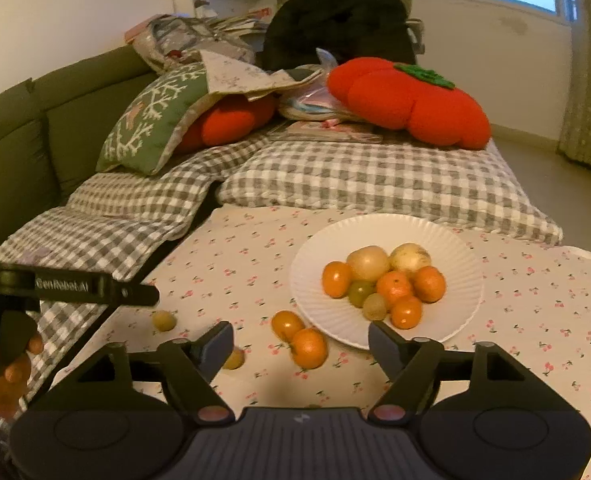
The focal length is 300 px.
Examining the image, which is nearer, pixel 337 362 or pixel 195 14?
pixel 337 362

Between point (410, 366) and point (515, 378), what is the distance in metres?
0.03

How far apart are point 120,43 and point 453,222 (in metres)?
1.46

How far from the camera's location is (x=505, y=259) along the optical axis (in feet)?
1.12

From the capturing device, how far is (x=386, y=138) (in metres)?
0.56

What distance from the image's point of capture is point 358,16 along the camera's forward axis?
0.91 meters

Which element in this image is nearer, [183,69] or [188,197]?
[188,197]

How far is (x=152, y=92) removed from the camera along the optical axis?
55.9cm

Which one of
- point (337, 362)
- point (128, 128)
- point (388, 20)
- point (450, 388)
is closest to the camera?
point (450, 388)

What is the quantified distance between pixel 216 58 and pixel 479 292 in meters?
0.70

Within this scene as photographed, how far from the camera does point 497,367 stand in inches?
2.71

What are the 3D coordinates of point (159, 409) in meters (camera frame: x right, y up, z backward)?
(-0.030, -0.036, -0.052)

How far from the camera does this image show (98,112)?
732 millimetres

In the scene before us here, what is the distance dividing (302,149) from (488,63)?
1.99 metres

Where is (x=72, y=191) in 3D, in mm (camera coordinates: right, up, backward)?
(-654, 151, -689)

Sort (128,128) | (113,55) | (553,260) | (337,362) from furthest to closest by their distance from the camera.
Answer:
(113,55) → (128,128) → (553,260) → (337,362)

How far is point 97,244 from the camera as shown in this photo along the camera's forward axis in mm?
402

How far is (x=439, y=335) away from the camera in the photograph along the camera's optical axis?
229 millimetres

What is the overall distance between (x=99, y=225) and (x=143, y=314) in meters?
0.22

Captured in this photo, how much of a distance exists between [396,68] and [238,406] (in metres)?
0.65

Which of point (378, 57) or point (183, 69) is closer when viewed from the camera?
point (183, 69)

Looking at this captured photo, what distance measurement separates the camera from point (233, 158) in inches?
24.57

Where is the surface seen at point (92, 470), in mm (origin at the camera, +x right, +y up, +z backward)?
(-36, -39, -30)
